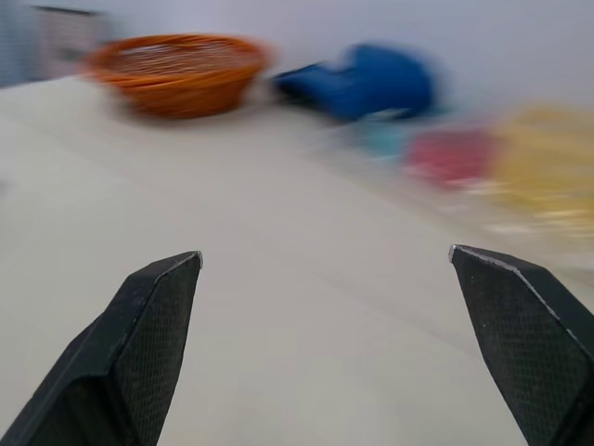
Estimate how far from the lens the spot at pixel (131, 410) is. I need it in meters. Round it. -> 0.06
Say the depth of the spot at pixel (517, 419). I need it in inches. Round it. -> 3
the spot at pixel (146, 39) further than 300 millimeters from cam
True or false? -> true
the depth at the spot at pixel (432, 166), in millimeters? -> 384
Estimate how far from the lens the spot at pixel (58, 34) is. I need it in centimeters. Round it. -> 97
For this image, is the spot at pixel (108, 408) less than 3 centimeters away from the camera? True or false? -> false
